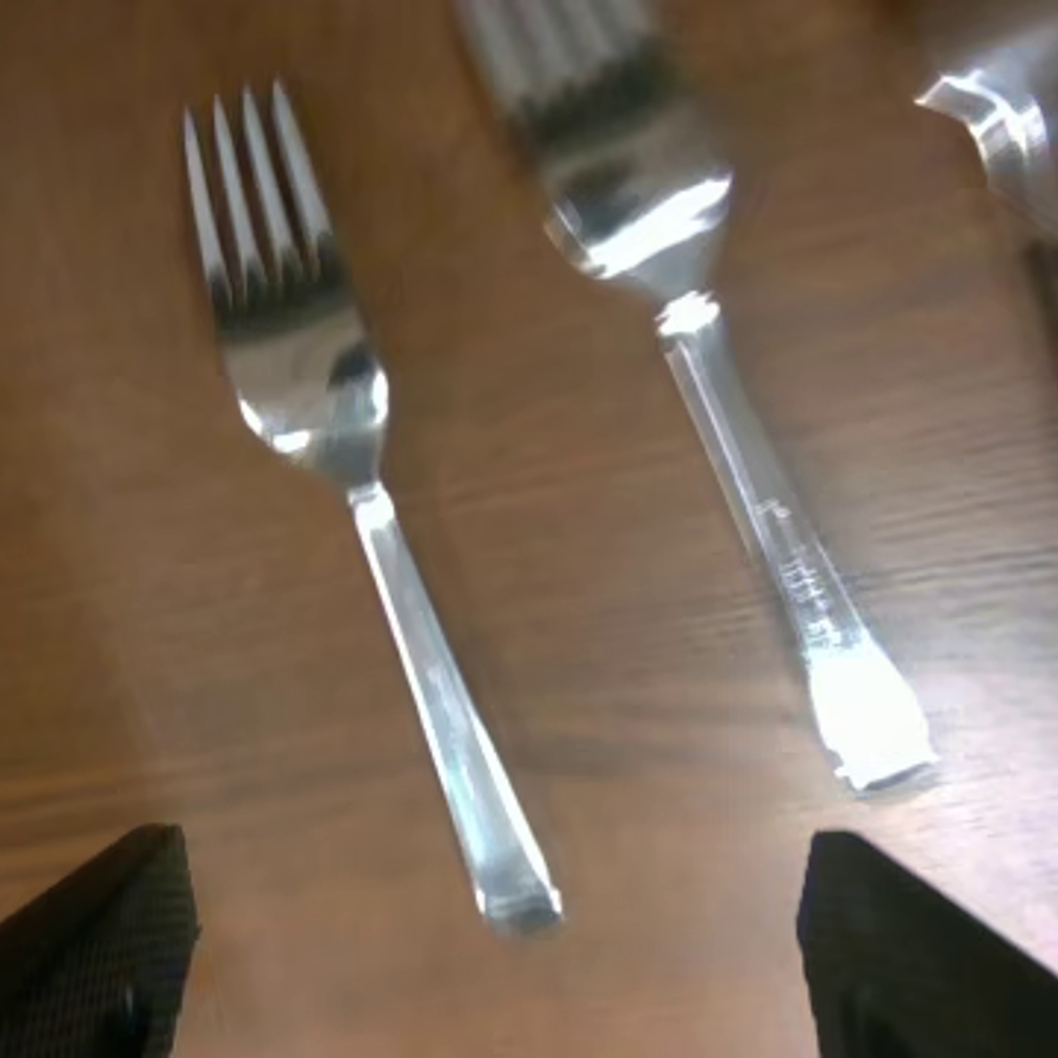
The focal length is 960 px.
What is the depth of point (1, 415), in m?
0.187
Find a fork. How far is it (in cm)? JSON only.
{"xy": [289, 318], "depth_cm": 17.8}
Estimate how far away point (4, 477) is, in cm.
19.2
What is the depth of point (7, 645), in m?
0.206
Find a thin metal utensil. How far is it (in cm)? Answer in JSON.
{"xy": [1000, 42], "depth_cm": 15.6}
